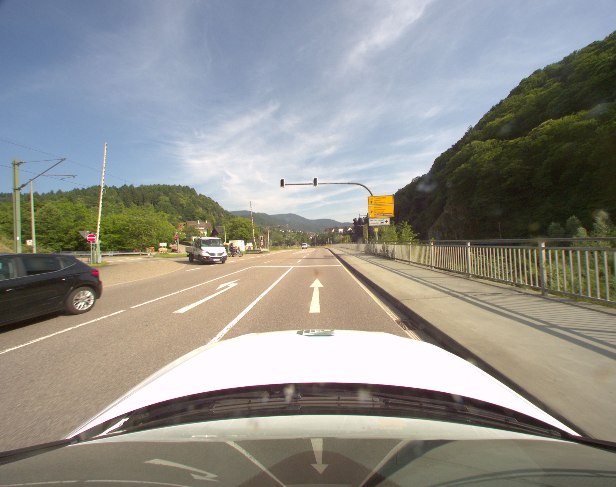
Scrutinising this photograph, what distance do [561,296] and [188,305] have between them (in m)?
8.62

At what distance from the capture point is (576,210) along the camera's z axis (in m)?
57.0

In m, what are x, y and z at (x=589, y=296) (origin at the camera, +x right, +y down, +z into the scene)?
(5.92, 1.14, 4.93)

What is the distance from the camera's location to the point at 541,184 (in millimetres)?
65522

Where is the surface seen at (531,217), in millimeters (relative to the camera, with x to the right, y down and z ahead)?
(62998, -6895, 66253)

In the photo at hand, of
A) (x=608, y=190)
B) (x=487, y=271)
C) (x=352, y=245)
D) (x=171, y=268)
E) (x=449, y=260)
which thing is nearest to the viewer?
(x=487, y=271)

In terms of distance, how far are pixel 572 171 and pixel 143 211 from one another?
357 feet

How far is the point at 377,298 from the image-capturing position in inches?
249

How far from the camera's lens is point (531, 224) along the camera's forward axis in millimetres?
65293

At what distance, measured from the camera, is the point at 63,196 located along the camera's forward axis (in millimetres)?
78427

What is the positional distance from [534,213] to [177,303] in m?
92.3

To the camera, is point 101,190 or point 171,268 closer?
point 171,268

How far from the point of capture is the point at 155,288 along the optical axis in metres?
8.51

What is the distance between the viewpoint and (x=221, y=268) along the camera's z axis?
15.4 meters

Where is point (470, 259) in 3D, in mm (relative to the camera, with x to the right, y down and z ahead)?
(5078, 555, 7395)

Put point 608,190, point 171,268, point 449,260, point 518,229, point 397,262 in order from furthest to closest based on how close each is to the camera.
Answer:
point 518,229 → point 608,190 → point 171,268 → point 397,262 → point 449,260

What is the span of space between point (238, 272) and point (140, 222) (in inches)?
2147

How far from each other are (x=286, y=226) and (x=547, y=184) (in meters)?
72.6

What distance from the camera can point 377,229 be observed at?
22166mm

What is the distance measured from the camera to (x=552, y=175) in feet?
220

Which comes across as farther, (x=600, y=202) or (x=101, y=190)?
(x=600, y=202)

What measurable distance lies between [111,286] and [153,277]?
6.09 metres
